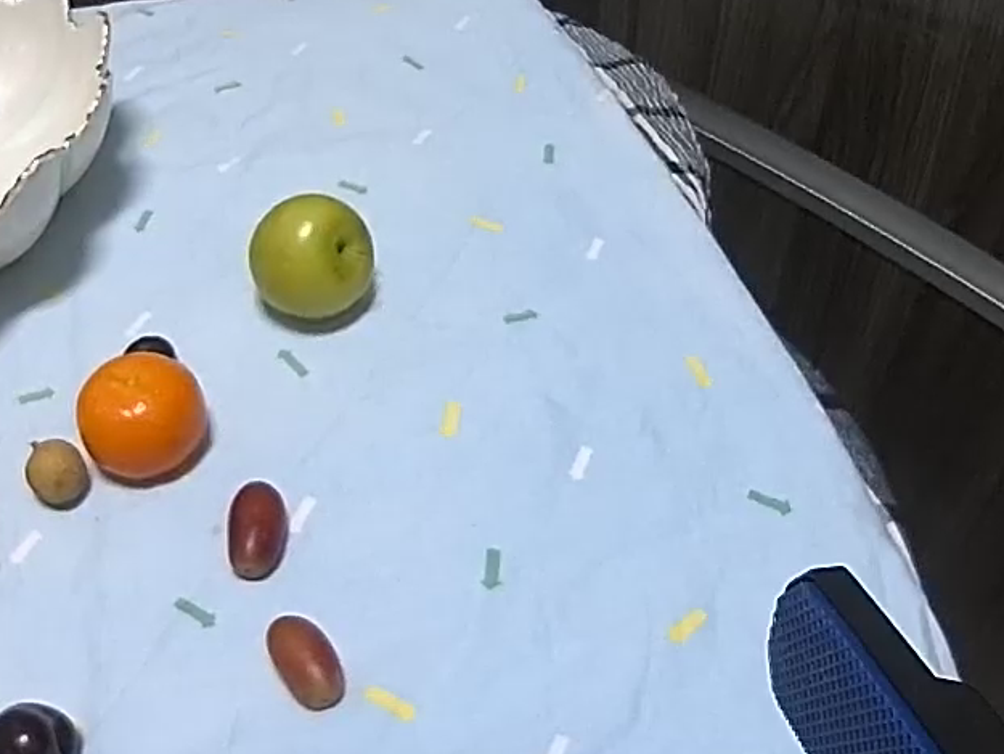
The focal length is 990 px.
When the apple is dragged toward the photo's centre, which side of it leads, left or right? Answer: Right
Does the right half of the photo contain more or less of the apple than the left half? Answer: Less
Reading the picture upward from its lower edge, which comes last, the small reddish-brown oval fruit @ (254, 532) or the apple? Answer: The apple
